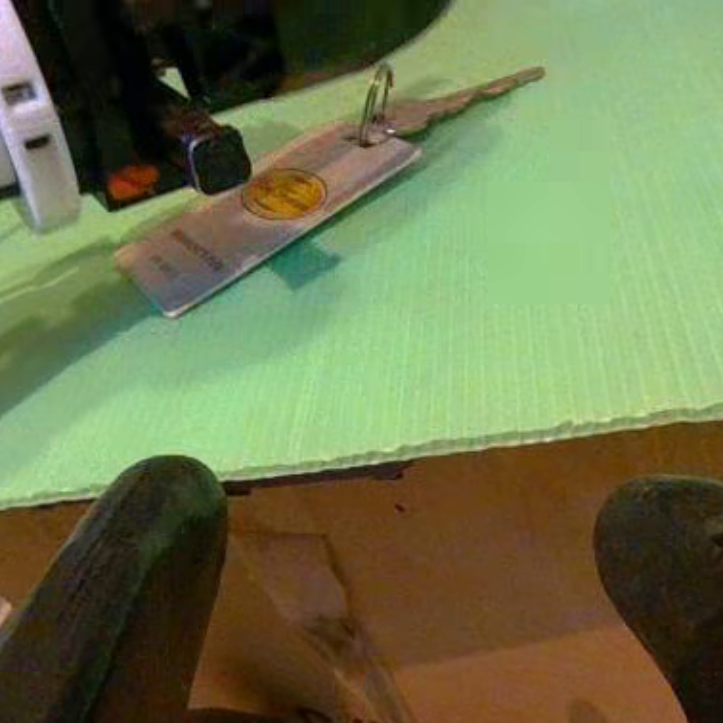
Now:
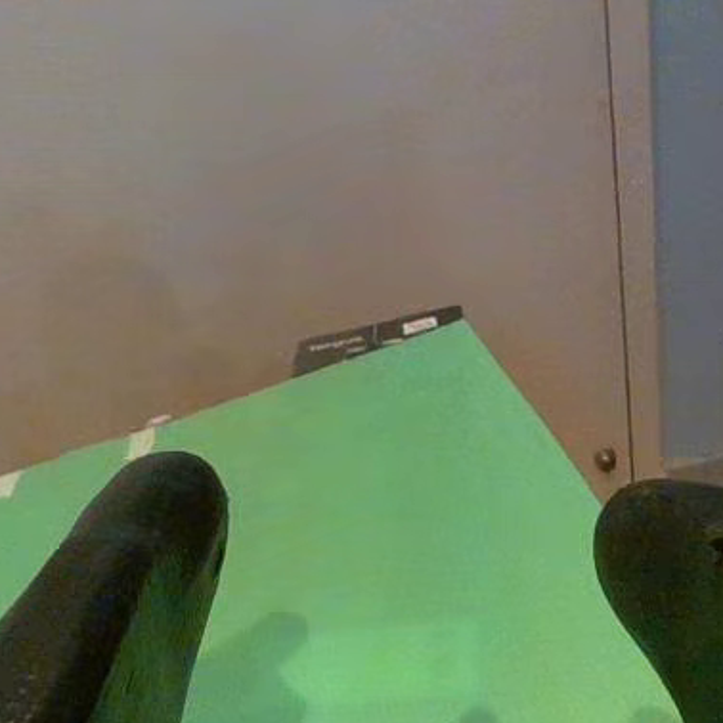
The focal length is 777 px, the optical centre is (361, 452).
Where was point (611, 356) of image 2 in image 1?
out of view
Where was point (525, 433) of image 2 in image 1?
out of view
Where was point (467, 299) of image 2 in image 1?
out of view
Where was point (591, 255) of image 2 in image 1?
out of view
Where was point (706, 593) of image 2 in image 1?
on the gripper
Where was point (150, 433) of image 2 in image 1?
out of view
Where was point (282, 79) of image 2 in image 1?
out of view
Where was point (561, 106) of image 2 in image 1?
out of view
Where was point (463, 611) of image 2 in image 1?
out of view
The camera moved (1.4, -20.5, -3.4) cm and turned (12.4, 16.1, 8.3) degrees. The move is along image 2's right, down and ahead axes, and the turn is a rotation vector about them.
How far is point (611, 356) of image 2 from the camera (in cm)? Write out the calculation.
In image 1: out of view, so can't triangulate
Depth ≈ 92.1 cm
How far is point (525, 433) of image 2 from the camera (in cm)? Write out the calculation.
In image 1: out of view, so can't triangulate
Depth ≈ 43.6 cm
